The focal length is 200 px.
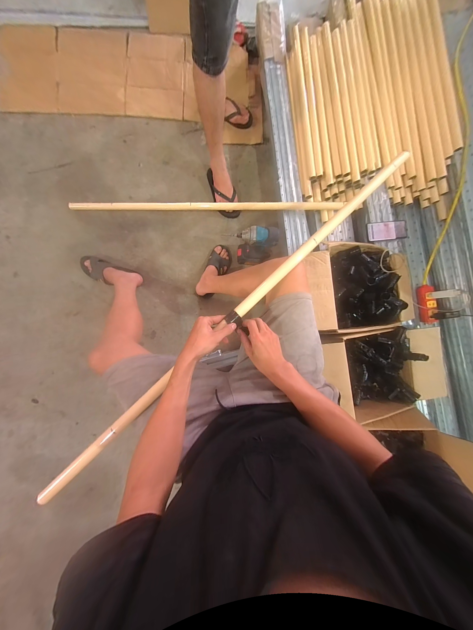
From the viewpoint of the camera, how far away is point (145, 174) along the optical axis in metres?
0.945

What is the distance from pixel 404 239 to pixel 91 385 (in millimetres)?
1519

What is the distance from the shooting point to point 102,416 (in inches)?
35.72

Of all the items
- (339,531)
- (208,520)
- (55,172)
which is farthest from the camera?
(55,172)

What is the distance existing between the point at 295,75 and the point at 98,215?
0.998 metres

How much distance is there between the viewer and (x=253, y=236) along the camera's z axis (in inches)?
27.95

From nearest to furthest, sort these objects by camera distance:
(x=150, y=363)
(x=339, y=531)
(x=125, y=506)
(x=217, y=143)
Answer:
1. (x=339, y=531)
2. (x=125, y=506)
3. (x=150, y=363)
4. (x=217, y=143)

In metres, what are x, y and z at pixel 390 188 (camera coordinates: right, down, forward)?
(0.624, -0.513, 0.830)

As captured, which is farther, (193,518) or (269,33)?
(269,33)

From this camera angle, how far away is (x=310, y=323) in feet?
1.639

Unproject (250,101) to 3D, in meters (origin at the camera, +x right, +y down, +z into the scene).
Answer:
(0.067, -1.007, 0.964)

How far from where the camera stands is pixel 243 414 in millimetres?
414

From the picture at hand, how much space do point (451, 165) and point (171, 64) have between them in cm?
127.7

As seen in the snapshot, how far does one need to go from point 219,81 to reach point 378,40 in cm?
71.4

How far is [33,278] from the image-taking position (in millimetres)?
886

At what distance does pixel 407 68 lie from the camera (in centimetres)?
76.7

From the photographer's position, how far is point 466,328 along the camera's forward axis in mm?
803

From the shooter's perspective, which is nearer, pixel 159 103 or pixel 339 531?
pixel 339 531

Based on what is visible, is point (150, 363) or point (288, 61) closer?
point (150, 363)

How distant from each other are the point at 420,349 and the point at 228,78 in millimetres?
1407

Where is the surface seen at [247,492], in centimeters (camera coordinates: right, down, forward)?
(1.3, 22.2, 25.6)

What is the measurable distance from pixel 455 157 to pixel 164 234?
116.2 centimetres

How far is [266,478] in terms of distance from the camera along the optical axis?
0.267m
